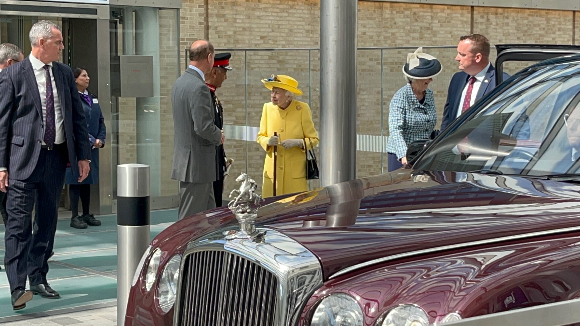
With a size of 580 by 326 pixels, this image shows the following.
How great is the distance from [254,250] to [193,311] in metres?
0.45

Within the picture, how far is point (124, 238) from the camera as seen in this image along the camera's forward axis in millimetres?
4533

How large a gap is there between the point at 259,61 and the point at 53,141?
7.09 meters

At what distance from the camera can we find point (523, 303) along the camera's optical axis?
272cm

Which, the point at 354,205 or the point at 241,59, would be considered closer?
the point at 354,205

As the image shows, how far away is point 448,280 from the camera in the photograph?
273 centimetres

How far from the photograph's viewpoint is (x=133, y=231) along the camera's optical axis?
451 cm

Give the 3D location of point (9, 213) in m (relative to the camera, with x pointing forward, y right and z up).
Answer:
(6.65, -2.13, -0.38)

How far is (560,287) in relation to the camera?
9.23ft

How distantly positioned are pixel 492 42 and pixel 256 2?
20.2ft

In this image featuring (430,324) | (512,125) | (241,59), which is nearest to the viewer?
(430,324)

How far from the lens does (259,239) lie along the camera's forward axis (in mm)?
3173

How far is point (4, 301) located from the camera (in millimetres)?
6978

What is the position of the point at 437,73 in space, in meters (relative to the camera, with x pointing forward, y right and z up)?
(8.04, 1.36, 0.82)

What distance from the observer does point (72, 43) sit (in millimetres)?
12500

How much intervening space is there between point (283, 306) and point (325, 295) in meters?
0.16

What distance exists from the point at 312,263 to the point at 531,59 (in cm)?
273

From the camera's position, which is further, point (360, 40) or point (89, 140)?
point (360, 40)

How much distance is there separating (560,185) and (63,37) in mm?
9986

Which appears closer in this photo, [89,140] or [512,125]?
[512,125]

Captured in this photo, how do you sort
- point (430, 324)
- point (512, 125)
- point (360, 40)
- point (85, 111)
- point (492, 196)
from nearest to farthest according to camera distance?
point (430, 324)
point (492, 196)
point (512, 125)
point (85, 111)
point (360, 40)

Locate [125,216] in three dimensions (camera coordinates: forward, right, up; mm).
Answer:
(4511, -846, -278)

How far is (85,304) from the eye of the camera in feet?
22.7
